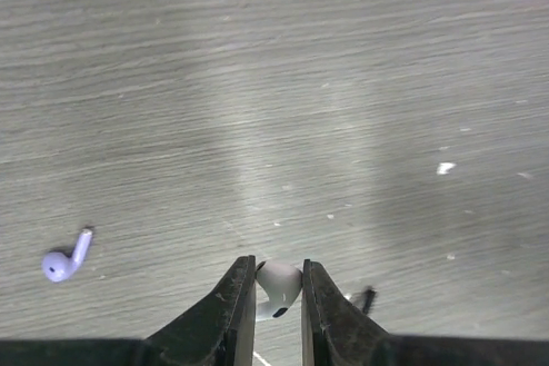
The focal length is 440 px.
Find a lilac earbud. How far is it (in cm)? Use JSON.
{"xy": [57, 266], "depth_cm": 22.9}
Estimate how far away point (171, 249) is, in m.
0.253
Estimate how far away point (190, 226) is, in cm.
25.3
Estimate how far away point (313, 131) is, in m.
0.257
